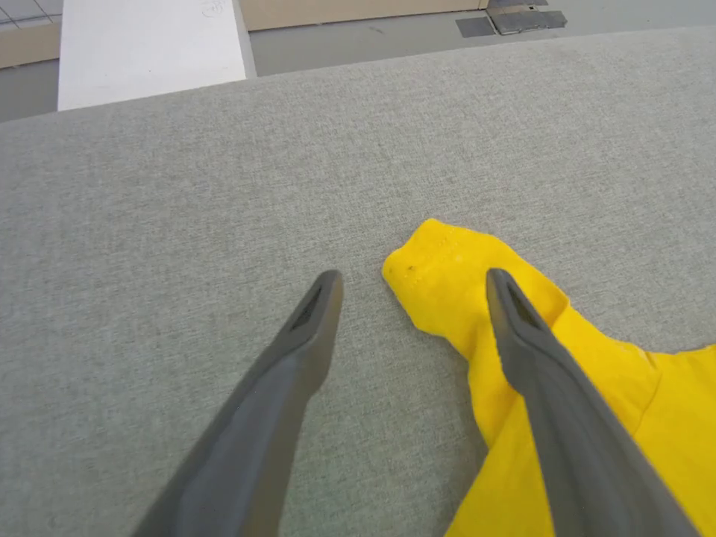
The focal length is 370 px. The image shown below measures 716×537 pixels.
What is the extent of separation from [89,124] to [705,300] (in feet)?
1.004

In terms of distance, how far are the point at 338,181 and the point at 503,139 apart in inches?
3.48

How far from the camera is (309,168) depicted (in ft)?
0.563

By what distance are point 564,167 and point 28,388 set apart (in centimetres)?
24.7

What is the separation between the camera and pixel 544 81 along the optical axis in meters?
0.194

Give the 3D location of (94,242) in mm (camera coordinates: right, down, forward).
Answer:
(-109, -11, 161)

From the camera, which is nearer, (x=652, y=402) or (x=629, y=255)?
(x=652, y=402)

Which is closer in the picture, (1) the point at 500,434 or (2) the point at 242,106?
(1) the point at 500,434

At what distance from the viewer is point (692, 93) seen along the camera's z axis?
0.195 meters

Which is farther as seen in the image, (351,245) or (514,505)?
(351,245)

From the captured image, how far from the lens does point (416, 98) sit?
18.8 cm

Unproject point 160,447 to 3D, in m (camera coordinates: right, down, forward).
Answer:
(-0.069, 0.063, 0.135)

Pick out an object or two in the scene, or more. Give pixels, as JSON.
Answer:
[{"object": "white panel", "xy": [148, 45]}]

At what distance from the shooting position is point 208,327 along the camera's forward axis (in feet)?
0.485

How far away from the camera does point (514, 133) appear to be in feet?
0.590

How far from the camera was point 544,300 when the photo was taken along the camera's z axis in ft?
0.466

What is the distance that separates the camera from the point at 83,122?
18.4cm

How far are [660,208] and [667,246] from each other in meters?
0.021
